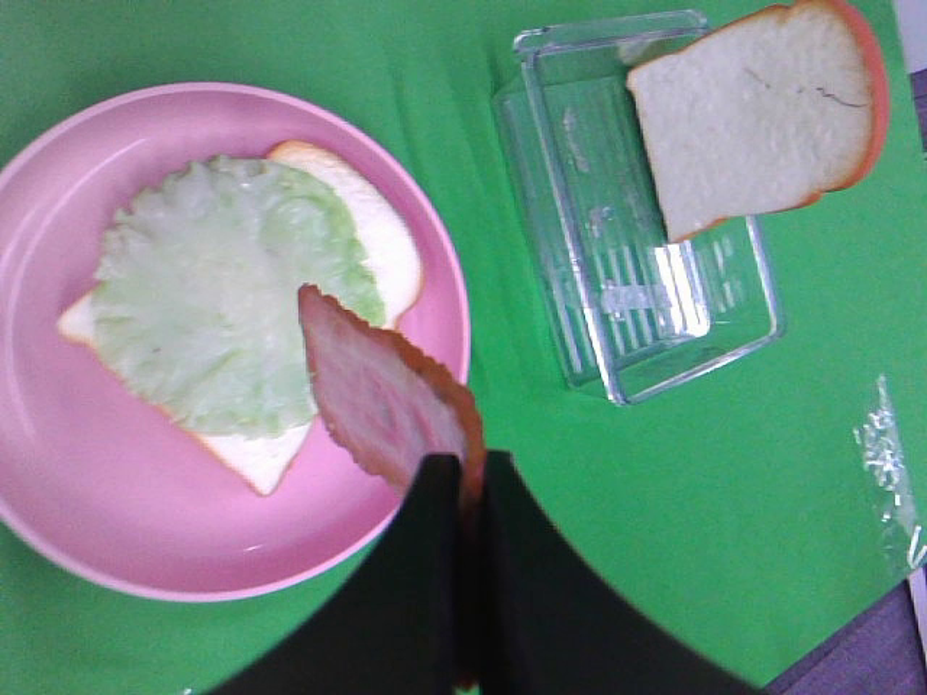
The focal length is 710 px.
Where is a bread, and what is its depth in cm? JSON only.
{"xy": [764, 116], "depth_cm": 37.7}
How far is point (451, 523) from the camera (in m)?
0.093
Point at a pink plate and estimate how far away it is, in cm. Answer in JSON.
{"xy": [107, 488], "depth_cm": 28.8}
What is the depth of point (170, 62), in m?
0.318
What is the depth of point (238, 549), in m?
0.304
